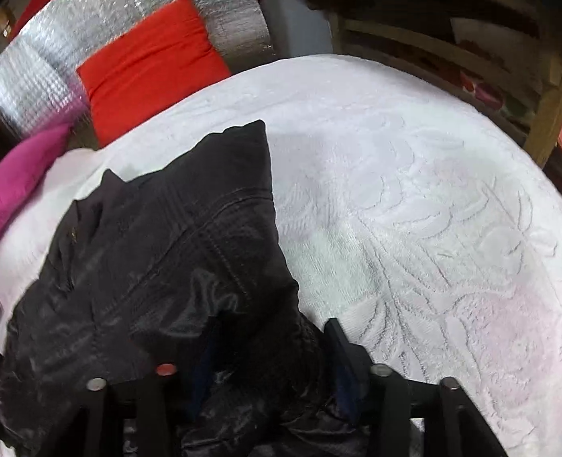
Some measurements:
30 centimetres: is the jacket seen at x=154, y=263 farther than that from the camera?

No.

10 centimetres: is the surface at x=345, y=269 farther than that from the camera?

Yes.

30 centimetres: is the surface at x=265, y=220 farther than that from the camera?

No.

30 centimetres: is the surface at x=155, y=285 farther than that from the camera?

No.

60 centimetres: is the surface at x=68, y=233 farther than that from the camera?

No.

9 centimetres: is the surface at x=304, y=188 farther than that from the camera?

Yes.

